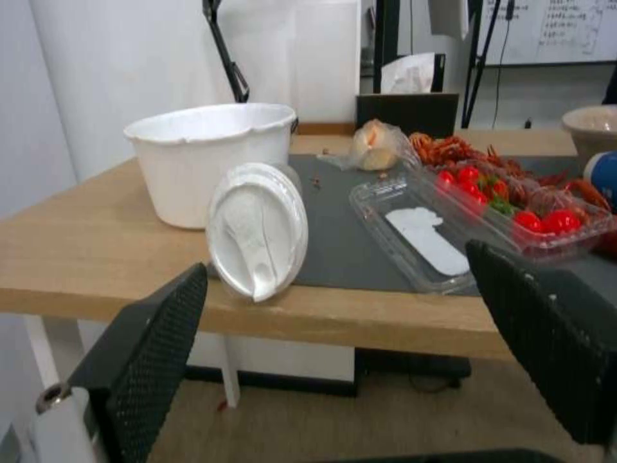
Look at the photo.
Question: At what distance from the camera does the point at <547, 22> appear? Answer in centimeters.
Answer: Roughly 220.9 cm from the viewpoint.

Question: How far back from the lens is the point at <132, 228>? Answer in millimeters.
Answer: About 416 mm from the camera.

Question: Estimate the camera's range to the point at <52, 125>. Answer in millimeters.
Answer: 958 mm from the camera.

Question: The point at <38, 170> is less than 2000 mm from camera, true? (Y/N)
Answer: Y

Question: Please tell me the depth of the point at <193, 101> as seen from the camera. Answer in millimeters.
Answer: Approximately 911 mm.

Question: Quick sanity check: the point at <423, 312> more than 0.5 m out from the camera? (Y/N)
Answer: N

